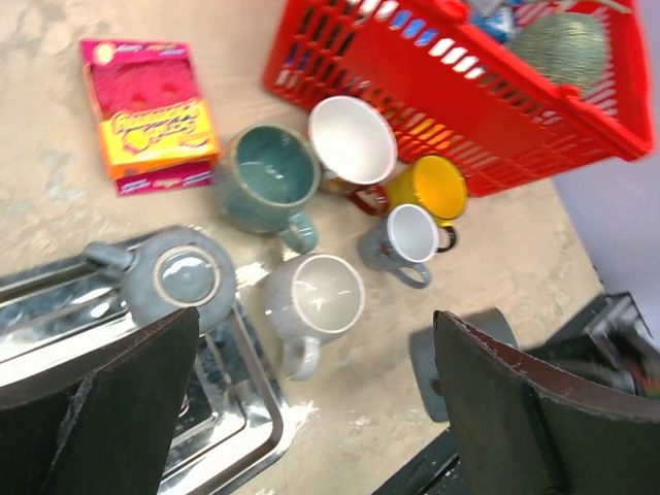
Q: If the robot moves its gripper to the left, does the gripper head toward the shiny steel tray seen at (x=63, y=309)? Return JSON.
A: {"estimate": true}
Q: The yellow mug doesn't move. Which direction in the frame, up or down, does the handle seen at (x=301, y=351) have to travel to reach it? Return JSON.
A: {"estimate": "up"}
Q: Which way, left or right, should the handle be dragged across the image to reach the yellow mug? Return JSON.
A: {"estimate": "right"}
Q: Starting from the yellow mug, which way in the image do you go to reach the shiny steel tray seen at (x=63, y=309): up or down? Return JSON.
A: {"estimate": "down"}
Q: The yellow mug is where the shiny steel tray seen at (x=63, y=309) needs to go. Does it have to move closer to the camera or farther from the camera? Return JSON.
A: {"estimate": "farther"}
